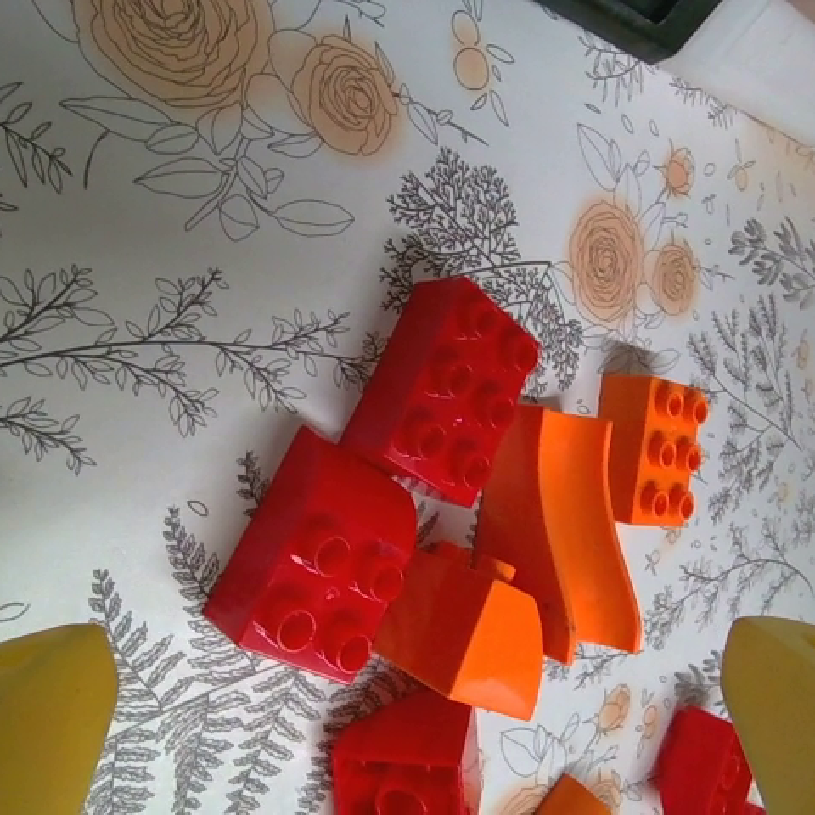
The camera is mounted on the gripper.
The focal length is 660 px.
If the orange studded brick located at (656,445) were picked up and set down at the orange wedge located at (462,630), it would have traveled across the image to the left.
The way the orange wedge located at (462,630) must go, vertically in the frame, to land at the orange studded brick located at (656,445) is up.
